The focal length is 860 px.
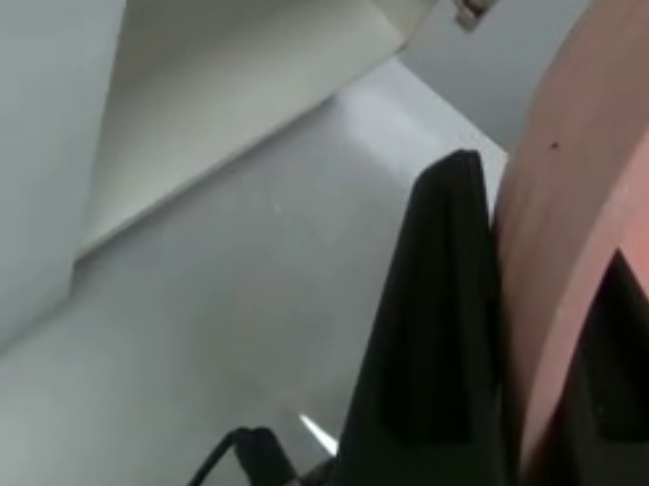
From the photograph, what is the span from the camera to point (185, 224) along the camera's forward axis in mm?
765

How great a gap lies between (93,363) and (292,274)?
18.5cm

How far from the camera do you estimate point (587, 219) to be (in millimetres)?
77

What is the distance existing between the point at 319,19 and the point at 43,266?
0.349 metres

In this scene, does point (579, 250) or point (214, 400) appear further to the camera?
point (214, 400)

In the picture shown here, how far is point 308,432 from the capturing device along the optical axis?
28.56 inches

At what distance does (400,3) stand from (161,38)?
0.203 metres

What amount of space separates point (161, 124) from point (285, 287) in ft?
0.628

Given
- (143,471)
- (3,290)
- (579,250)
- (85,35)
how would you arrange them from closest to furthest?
(579,250) < (85,35) < (3,290) < (143,471)

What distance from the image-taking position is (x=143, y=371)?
702 millimetres

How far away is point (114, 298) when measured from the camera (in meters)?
0.719

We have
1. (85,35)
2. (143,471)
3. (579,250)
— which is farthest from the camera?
(143,471)

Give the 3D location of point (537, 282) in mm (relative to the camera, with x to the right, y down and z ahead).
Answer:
(21, 4, 83)

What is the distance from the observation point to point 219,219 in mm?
778

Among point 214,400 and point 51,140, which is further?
point 214,400

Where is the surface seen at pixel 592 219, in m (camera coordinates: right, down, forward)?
(0.025, -0.002, 0.076)

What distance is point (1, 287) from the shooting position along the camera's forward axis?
1.595 ft

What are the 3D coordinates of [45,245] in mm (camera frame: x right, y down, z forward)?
(-146, 1, 483)

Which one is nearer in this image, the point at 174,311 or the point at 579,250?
the point at 579,250

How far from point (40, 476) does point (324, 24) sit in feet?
1.384

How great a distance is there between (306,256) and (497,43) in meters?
0.255

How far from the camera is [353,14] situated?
761 mm

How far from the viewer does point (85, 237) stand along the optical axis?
606mm
